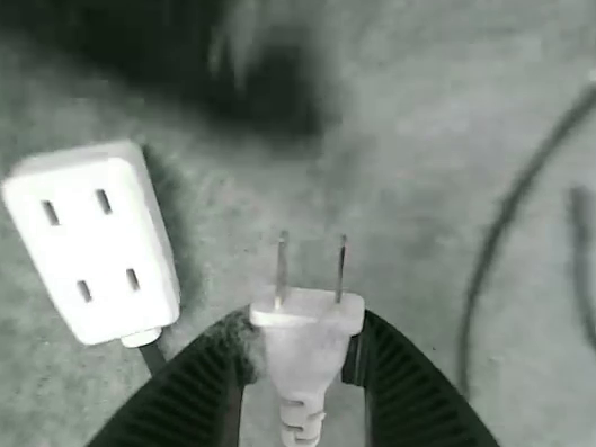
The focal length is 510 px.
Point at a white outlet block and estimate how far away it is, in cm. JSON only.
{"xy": [90, 242], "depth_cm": 12.5}
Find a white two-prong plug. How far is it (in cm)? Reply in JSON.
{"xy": [304, 330], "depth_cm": 11.6}
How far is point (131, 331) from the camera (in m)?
0.138
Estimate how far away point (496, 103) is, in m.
0.161
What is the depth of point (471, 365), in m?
0.200
